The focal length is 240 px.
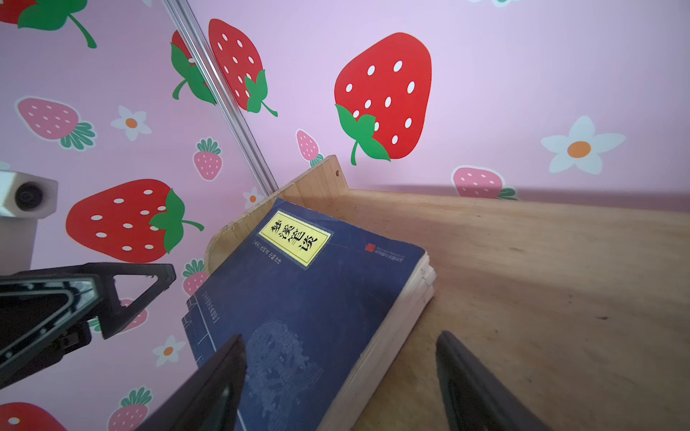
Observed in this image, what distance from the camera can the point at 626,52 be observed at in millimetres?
212

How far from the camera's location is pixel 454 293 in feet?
0.50

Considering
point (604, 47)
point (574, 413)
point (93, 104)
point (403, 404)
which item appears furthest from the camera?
point (93, 104)

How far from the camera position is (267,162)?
0.69m

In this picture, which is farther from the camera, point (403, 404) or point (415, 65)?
point (415, 65)

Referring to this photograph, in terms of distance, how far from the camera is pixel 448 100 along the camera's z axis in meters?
0.32

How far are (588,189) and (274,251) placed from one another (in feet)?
1.16

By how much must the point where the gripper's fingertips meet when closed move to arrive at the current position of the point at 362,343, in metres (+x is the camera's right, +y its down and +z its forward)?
(0.011, 0.010, 0.023)

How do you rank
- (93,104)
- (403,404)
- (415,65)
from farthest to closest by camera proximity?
(93,104), (415,65), (403,404)

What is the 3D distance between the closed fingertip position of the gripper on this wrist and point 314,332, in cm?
4.4

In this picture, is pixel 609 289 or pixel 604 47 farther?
pixel 604 47

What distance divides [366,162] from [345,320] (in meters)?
0.37

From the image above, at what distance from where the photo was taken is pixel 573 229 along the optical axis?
15.6 centimetres

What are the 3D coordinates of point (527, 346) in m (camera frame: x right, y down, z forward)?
(0.088, 0.060, 0.114)

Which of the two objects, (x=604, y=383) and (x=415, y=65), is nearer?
(x=604, y=383)

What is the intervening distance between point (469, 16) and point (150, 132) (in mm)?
614

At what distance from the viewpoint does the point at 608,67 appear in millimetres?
223

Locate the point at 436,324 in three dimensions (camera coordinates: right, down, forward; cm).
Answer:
(5.4, 6.2, 13.9)

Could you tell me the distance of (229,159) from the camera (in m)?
0.64

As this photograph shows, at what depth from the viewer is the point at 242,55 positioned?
1.709 ft

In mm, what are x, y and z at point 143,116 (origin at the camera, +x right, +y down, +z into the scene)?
(-421, -188, 513)

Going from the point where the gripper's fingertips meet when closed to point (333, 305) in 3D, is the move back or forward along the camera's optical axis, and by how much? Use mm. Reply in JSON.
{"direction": "forward", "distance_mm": 46}

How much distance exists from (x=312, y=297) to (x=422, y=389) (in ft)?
0.24

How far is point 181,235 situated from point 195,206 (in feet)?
0.24

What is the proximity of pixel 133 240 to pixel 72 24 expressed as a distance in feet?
1.27

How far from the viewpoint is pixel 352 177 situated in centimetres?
51.3

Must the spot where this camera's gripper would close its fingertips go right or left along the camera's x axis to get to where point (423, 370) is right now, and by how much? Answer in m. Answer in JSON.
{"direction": "right", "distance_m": 0.043}
